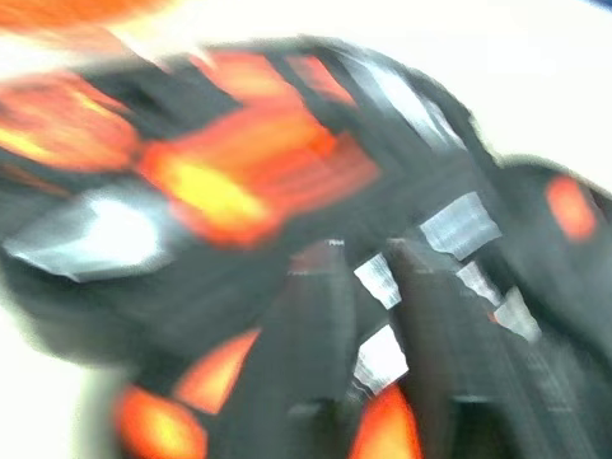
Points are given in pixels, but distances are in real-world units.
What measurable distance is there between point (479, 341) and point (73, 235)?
0.420 ft

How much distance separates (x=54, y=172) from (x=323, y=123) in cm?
10.8

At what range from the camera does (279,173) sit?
0.19 m

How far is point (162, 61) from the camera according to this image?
0.23 meters

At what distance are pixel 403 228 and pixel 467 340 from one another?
4.70 inches

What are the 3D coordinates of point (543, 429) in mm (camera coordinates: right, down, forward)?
(29, 25, 59)

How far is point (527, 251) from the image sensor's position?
0.19m

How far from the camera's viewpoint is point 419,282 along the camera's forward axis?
0.255 feet

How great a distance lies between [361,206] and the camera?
0.19m

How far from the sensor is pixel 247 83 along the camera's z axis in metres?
0.23

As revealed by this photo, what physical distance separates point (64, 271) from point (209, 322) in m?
0.04

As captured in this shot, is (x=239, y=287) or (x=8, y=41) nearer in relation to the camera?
(x=239, y=287)

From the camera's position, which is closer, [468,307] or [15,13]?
[468,307]

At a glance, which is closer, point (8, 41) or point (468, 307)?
point (468, 307)

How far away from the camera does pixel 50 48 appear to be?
280mm

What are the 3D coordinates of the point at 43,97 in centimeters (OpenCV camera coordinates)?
(-10.0, -5.1, 19.3)

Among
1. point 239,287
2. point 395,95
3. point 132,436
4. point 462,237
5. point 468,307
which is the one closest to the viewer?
point 468,307

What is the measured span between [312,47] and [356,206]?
11.0 centimetres

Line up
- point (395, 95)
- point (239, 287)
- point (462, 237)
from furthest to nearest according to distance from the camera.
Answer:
point (395, 95)
point (462, 237)
point (239, 287)

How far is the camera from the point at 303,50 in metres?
0.25

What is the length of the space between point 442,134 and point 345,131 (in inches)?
1.90

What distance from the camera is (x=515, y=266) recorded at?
0.18 m

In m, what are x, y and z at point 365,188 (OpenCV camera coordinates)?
(0.023, -0.016, 0.195)
